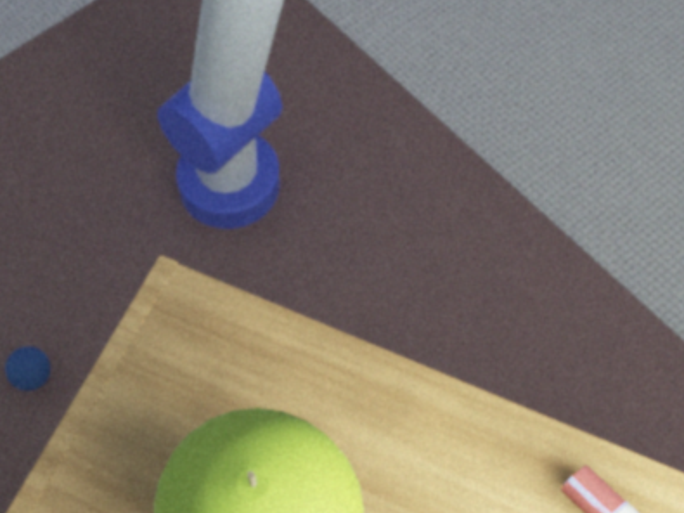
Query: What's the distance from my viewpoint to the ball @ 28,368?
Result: approximately 88 cm
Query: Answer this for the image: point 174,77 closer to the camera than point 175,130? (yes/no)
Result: no
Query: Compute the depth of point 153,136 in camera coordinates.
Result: approximately 104 cm
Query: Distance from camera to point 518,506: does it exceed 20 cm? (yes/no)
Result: yes
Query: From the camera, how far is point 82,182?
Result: approximately 101 cm
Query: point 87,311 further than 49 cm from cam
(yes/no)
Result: yes
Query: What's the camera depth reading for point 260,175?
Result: approximately 98 cm
